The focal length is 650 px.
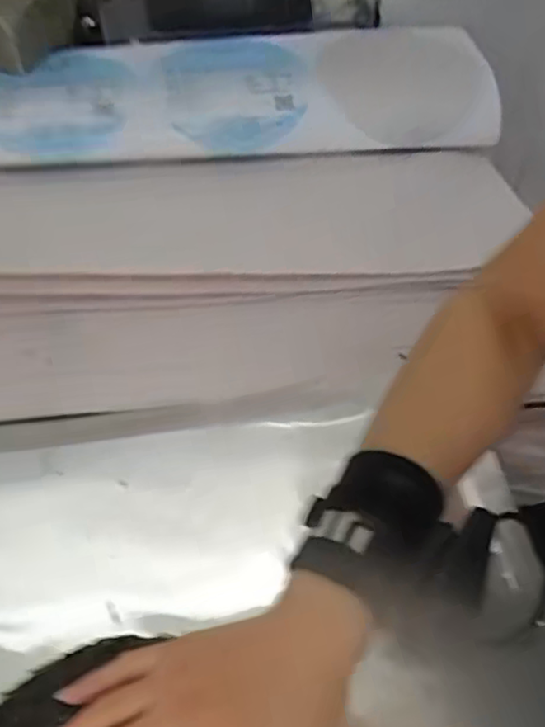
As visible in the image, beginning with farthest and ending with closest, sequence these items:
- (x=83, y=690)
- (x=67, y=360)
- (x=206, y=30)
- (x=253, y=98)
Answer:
(x=206, y=30)
(x=253, y=98)
(x=67, y=360)
(x=83, y=690)

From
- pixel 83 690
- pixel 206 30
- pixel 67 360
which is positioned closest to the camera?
pixel 83 690

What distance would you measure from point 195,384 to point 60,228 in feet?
0.619

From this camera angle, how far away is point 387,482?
1.166 ft

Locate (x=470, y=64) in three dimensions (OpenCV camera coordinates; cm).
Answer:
(18.9, -27.1, 69.2)

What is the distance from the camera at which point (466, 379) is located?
0.377 metres

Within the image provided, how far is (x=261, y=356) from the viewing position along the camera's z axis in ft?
1.726

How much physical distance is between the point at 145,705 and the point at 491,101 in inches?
24.69

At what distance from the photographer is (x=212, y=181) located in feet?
2.120

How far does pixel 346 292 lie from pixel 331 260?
134 millimetres

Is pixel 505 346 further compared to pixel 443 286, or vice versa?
pixel 443 286

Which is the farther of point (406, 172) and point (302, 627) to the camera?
point (406, 172)

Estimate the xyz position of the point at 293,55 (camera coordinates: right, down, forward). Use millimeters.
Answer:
(21, -286, 711)

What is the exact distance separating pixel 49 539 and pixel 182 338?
19.0cm

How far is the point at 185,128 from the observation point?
2.118 feet

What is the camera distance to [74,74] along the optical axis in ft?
2.243

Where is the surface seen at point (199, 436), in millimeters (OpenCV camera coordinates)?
(-51, 55, 457)

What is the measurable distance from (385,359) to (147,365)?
191 millimetres

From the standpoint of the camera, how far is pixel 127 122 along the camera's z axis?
2.087 ft

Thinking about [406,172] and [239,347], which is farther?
[406,172]

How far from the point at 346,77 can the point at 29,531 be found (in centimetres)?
51.5

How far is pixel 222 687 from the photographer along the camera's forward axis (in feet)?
0.994

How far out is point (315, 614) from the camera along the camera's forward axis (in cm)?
32.2
